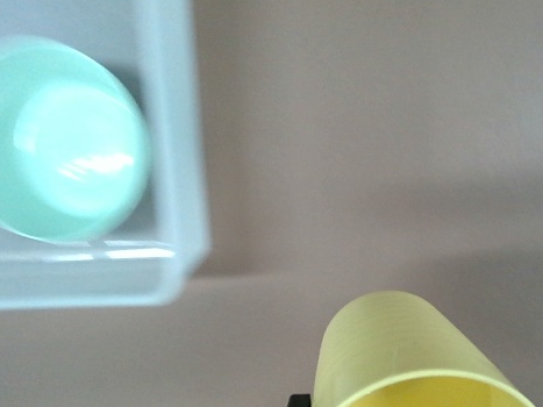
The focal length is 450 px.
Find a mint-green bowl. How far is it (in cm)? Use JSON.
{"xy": [56, 136], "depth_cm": 31.6}
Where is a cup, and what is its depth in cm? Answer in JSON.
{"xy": [411, 391], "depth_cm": 22.1}
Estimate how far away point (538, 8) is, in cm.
30.8
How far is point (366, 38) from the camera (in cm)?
30.8
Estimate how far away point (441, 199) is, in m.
0.331
